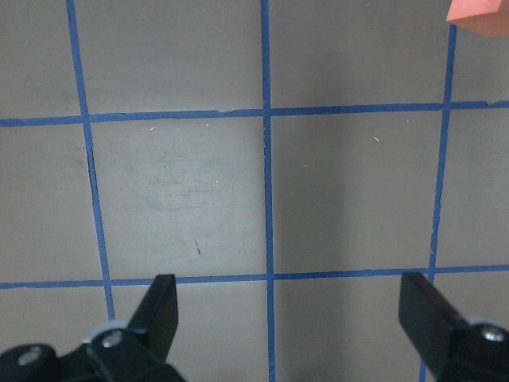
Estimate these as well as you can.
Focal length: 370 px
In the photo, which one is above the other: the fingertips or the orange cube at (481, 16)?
The orange cube at (481, 16).
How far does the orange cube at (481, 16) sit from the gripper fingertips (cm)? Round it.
Roughly 29 centimeters.
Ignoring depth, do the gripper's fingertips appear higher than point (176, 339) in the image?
Yes.
